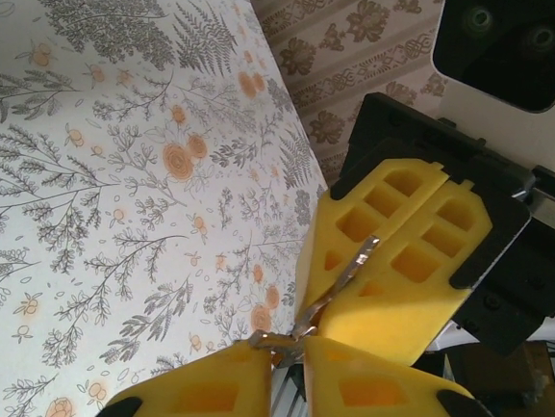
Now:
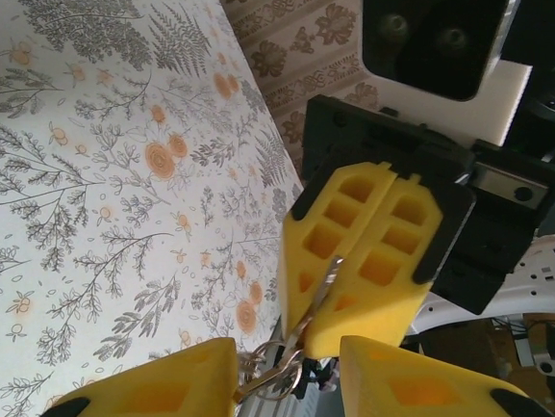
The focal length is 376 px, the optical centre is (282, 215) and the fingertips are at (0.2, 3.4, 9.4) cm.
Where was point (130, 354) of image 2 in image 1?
[137, 358]
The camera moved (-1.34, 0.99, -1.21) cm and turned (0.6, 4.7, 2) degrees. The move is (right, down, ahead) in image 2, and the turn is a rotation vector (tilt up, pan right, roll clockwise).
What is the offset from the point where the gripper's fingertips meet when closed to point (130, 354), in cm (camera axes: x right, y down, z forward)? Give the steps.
In image 1: (137, 358)
Lens distortion: small
Without the rotation = (137, 358) rotated by (-0.6, -4.7, -2) degrees = (105, 373)
Parallax in x = 105 - 130 = -25 px
Pixels from centre = 105 - 282 = -177 px
Depth = (focal length · move right - pixels from centre · move ahead) / parallax = (376 · (-1.34) - (-177) · (-1.21)) / (-25) = (-503.84 - 214.17) / (-25) = -718.01 / (-25) = 28.7 cm
Right of the camera = (x - centre x) · depth / focal length = (130 - 282) · 28.7 / 376 = -11.6 cm
Down from the camera = (y - centre y) · depth / focal length = (354 - 215) · 28.7 / 376 = 10.6 cm
Offset = (right, down, depth) - fingertips = (-11.6, 10.6, 28.7) - (0.2, 3.4, 9.4) = (-11.8, 7.2, 19.3) cm
If I closed now, would that point be between the fingertips? no
